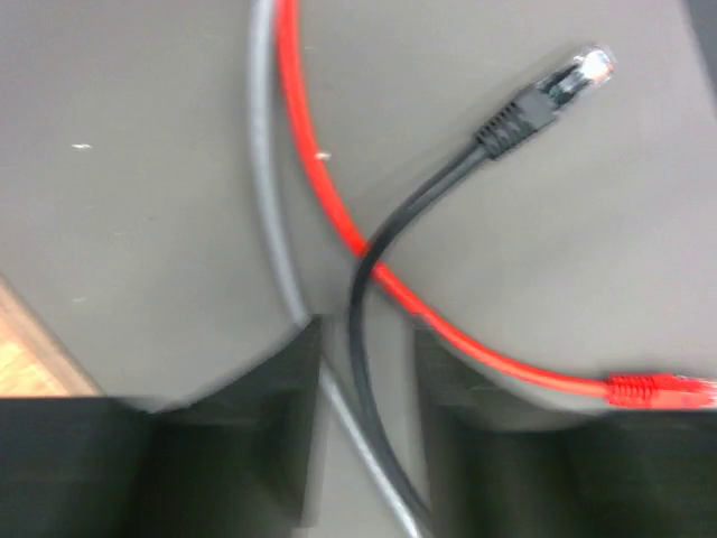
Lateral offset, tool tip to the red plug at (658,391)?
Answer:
0.111 m right
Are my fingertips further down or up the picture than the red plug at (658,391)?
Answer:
up
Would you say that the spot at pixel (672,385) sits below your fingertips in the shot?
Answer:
yes
